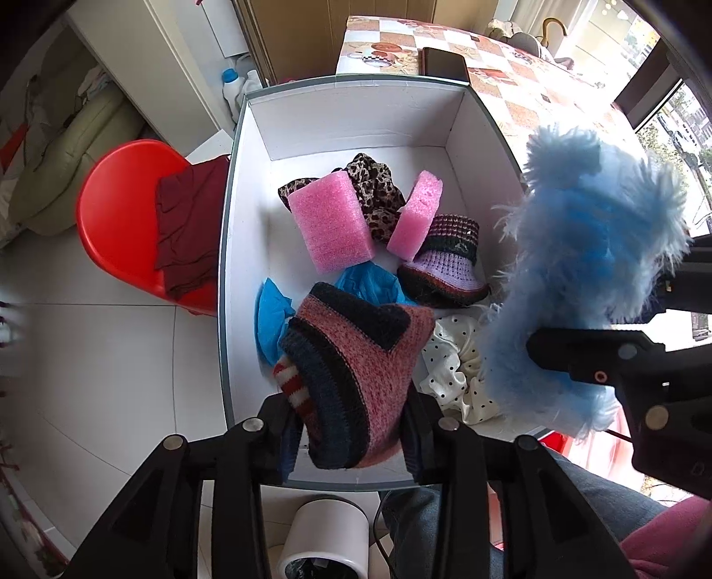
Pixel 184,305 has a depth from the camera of 0.52 m.
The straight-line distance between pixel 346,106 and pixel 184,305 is 0.52 m.
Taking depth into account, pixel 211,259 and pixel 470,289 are 0.50 m apart.
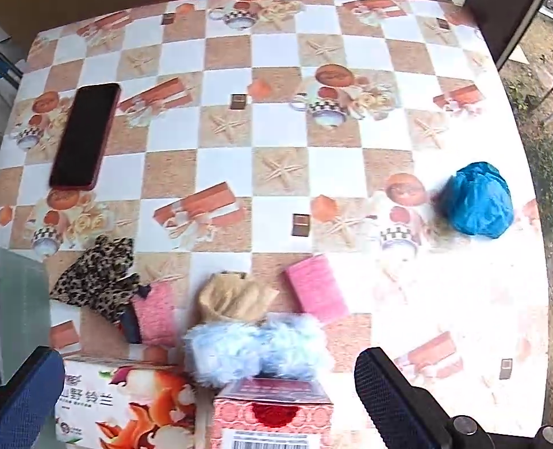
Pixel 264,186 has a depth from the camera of 0.40 m.
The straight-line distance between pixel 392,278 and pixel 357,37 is 0.34 m.
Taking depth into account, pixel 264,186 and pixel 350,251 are 0.12 m apart.
